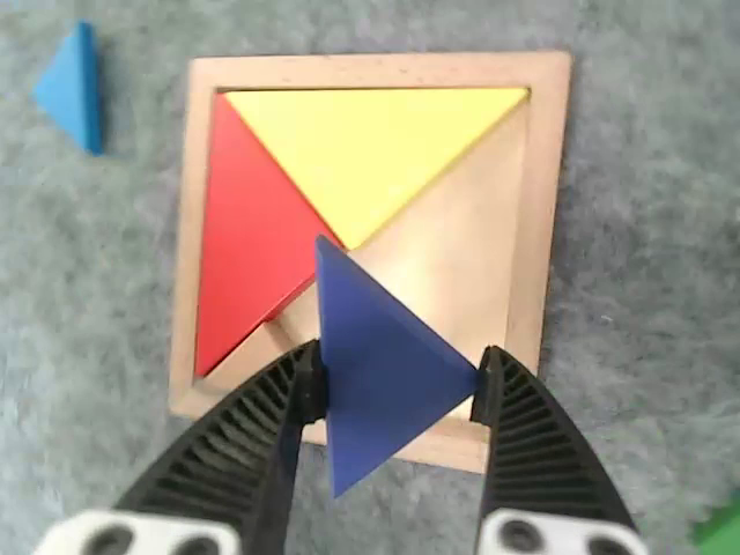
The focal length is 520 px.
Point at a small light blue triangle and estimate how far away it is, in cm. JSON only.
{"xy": [75, 87], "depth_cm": 19.0}
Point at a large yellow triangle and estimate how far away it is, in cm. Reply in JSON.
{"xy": [376, 143], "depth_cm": 16.2}
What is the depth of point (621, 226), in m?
0.148
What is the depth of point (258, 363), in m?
0.175
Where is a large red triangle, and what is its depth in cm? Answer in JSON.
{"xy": [244, 248], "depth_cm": 17.5}
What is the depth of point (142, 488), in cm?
8.0
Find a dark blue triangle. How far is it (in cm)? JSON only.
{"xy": [376, 370], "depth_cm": 11.4}
